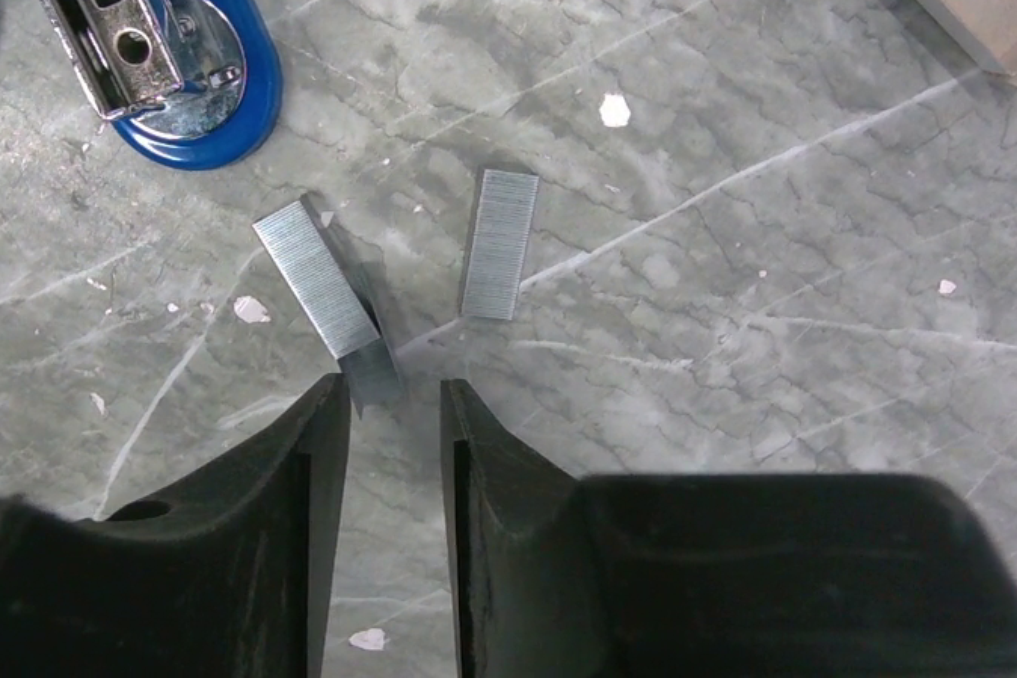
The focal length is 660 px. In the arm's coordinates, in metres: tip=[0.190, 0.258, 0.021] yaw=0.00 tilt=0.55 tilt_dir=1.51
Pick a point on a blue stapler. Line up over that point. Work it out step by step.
Blue stapler: pixel (151, 12)
Where the gripper would land: (394, 372)
Gap right in the picture ≈ -0.039 m
Gap up in the picture ≈ 0.078 m
Picture right, in the arm's axes = (cos(yaw), sin(yaw)) = (cos(0.00), sin(0.00)) = (1.000, 0.000)
Picture up, in the arm's axes = (-sin(yaw), cos(yaw)) = (0.000, 1.000)
Move = gap right × picture right + gap up × picture up = -0.039 × (1.000, 0.000) + 0.078 × (0.000, 1.000) = (-0.039, 0.078) m
Goal = tip + move = (0.190, 0.258) + (-0.039, 0.078) = (0.151, 0.336) m
Distance to move = √((-0.039)² + 0.078²) = 0.087 m
Lined up already (within 0.02 m)? 0.087 ≥ 0.02, so no
